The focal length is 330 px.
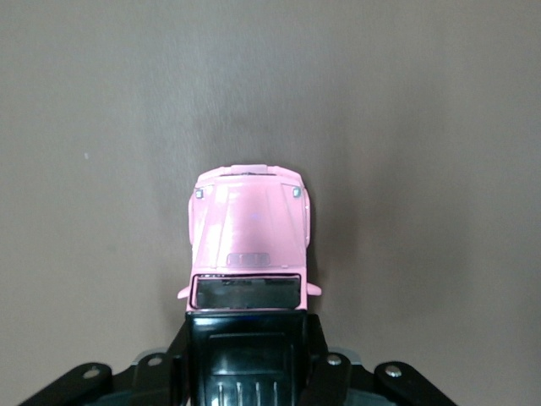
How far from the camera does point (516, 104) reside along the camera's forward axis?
5.86 inches

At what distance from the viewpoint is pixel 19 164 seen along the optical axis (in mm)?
157

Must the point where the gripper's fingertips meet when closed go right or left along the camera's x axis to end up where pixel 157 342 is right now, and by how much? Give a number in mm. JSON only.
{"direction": "left", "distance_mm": 49}

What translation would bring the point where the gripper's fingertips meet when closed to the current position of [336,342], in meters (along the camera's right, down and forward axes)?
(0.042, 0.007, 0.001)

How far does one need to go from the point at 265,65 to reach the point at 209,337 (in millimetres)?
117

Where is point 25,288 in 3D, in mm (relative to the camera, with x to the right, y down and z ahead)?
(-125, 41, 164)

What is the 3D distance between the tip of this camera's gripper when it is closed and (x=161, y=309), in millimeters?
47

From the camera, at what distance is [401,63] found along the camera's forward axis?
148mm

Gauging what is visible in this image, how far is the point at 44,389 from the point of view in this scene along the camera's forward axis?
3.94 inches

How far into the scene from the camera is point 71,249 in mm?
162

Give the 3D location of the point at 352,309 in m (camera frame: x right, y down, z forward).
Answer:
(0.040, 0.051, 0.162)

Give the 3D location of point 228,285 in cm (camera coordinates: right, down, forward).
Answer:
(-1.7, 3.0, 12.3)

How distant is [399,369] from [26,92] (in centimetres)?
19.5

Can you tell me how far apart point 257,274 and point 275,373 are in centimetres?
3.6

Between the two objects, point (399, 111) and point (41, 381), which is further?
point (41, 381)

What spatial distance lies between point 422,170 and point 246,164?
0.272 ft

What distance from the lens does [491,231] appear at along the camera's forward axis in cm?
15.6

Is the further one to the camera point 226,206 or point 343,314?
point 343,314

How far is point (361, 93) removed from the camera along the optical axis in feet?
0.49

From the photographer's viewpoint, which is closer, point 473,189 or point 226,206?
point 226,206

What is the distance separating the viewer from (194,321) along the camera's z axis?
0.389 feet

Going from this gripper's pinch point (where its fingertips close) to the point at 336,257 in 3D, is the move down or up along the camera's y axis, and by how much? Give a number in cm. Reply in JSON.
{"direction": "up", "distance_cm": 3.7}

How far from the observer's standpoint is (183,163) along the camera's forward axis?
0.15 meters

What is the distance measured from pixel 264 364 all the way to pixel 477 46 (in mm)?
162

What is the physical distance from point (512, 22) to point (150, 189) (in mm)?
181
